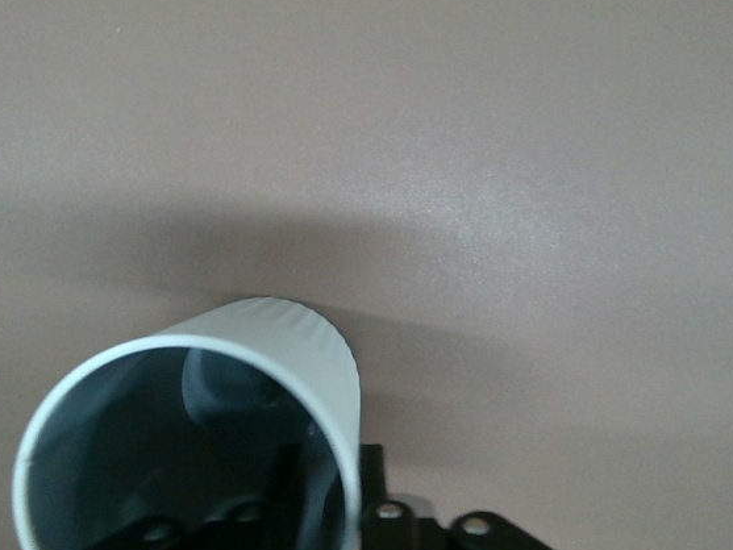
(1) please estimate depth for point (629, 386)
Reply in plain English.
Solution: Around 21.2 centimeters.
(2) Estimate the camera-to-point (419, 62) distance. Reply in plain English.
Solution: Somewhere near 20.2 centimeters.
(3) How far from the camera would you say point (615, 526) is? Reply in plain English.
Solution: It's about 21.7 centimeters away.
